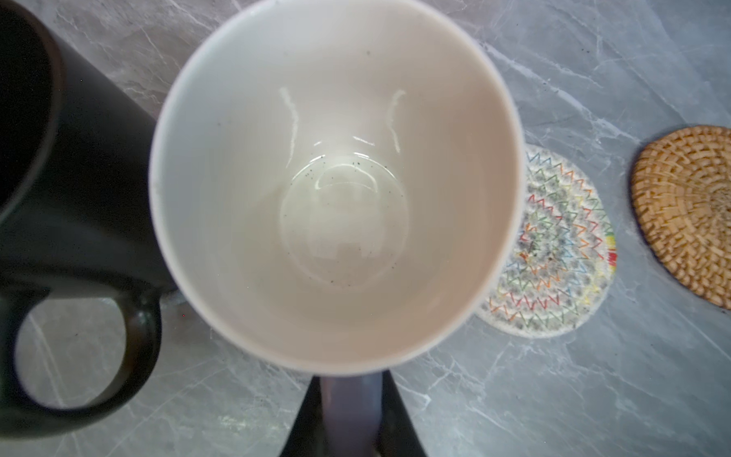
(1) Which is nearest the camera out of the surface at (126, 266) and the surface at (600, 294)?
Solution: The surface at (126, 266)
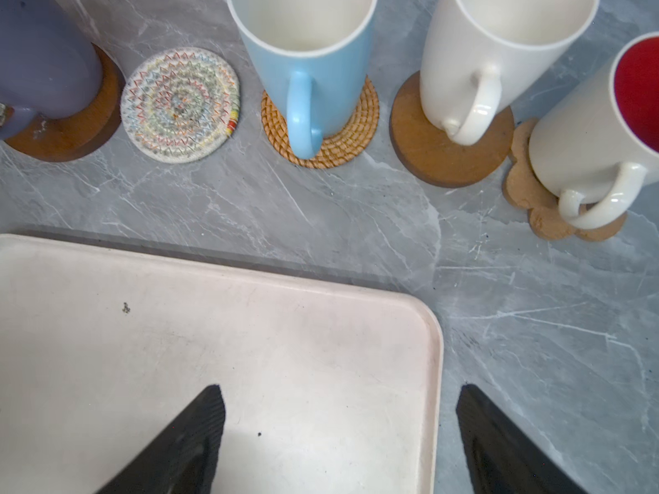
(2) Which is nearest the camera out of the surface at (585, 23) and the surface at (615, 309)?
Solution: The surface at (585, 23)
